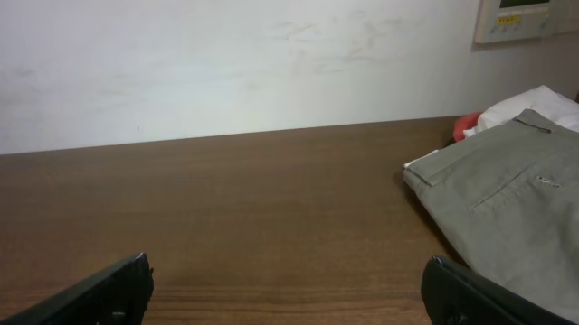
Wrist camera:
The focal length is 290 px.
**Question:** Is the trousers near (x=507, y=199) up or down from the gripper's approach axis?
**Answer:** In the gripper's frame, pointing straight at the trousers near (x=507, y=199) requires the gripper to move down.

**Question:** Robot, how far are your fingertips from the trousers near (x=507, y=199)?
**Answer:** From the fingertips, the distance to the trousers near (x=507, y=199) comes to 33 cm.

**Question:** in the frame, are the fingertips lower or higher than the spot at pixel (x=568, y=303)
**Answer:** The fingertips are higher in the frame.

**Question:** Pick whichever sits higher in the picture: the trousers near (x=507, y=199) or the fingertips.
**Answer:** In the picture, the trousers near (x=507, y=199) appears higher than the fingertips.

